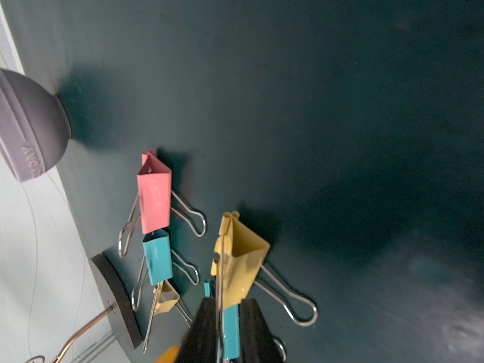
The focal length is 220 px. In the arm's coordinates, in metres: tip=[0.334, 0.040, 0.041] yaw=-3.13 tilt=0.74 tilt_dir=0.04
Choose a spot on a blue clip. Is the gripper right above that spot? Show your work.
Blue clip: at (156, 243)
Where the gripper would land: (249, 283)
Gap right in the picture ≈ -0.091 m
Gap up in the picture ≈ -0.030 m (measured in the arm's xy plane; from this camera angle, the point appears above the landing spot)
Picture right, in the arm's axes = (cos(yaw), sin(yaw)) = (cos(-3.13), sin(-3.13)) = (-1.000, -0.012)
Picture up, in the arm's axes = (-sin(yaw), cos(yaw)) = (0.012, -1.000)
Move = gap right × picture right + gap up × picture up = -0.091 × (-1.000, -0.012) + (-0.030) × (0.012, -1.000) = (0.091, 0.031) m
New position = tip + move = (0.334, 0.040) + (0.091, 0.031) = (0.425, 0.071) m
Length of the move = √(0.091² + 0.031²) = 0.096 m
Lined up (within 0.02 m)? 0.096 ≥ 0.02, so no
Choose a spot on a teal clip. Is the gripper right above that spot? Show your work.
Teal clip: at (231, 327)
Where the gripper would land: (249, 283)
Gap right in the picture ≈ -0.008 m
Gap up in the picture ≈ -0.039 m
Picture right, in the arm's axes = (cos(yaw), sin(yaw)) = (cos(-3.13), sin(-3.13)) = (-1.000, -0.012)
Picture up, in the arm's axes = (-sin(yaw), cos(yaw)) = (0.012, -1.000)
Move = gap right × picture right + gap up × picture up = -0.008 × (-1.000, -0.012) + (-0.039) × (0.012, -1.000) = (0.008, 0.039) m
New position = tip + move = (0.334, 0.040) + (0.008, 0.039) = (0.342, 0.079) m
Length of the move = √(0.008² + 0.039²) = 0.040 m
Lined up (within 0.02 m)? 0.040 ≥ 0.02, so no
